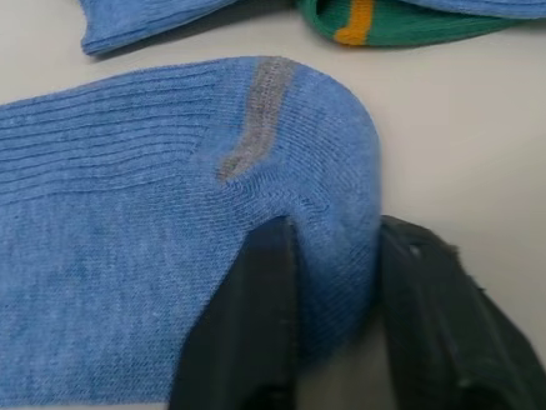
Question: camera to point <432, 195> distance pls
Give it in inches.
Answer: 4.1

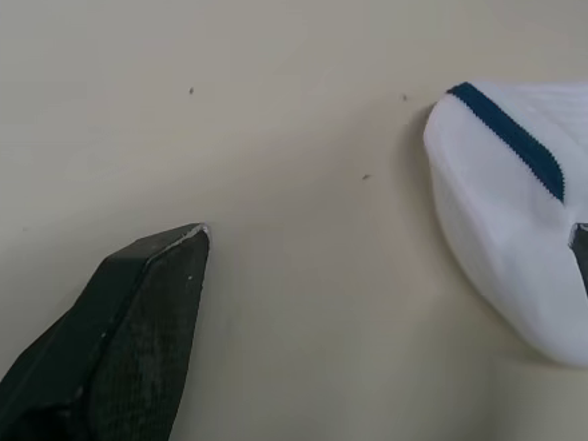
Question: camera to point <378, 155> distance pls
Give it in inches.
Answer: 5.2

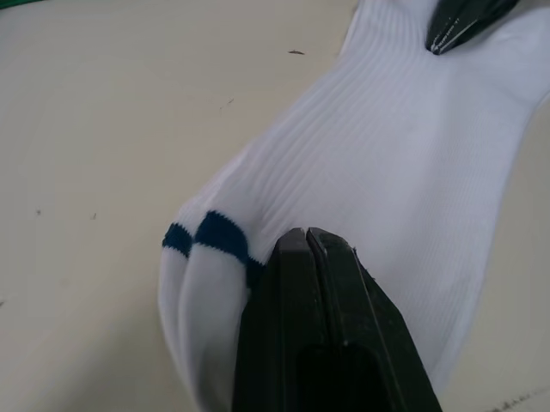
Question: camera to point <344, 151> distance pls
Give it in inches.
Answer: 4.5

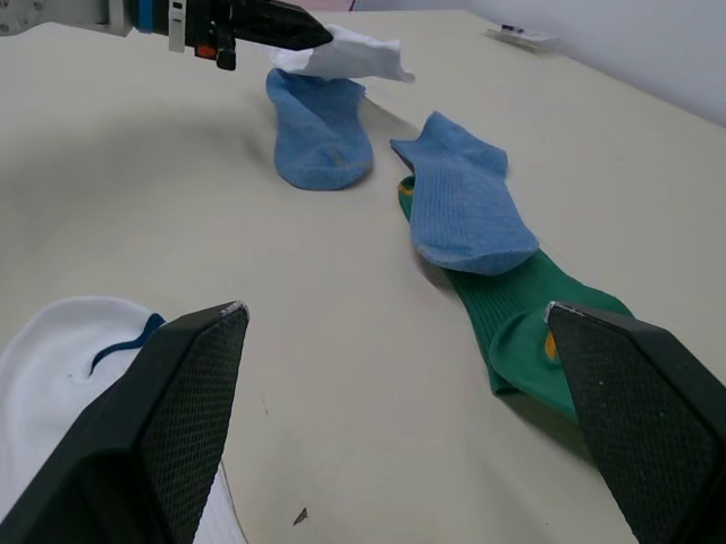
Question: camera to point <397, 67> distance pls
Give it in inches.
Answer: 16.0

